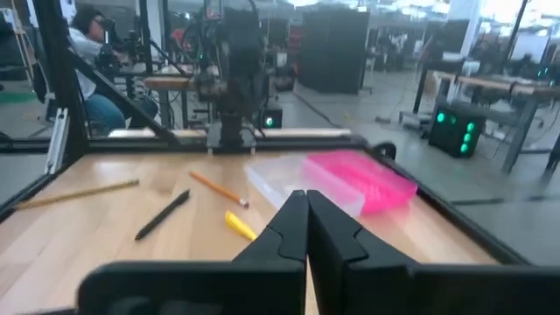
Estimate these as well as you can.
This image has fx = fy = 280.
Question: Give me the depth of the spot at (463,66). Answer in meters.
Answer: roughly 3.4 m

Question: Let me know the depth of the spot at (448,191). Answer in meters.
Answer: roughly 2.5 m

Question: Camera-to-spot at (288,174) range in meters?
Answer: roughly 0.6 m

Question: Compare the depth of the spot at (503,109) and the spot at (395,93). Which is farther?
Answer: the spot at (395,93)

Question: How far back from the lens is the spot at (166,255) in meters?
Answer: roughly 0.4 m

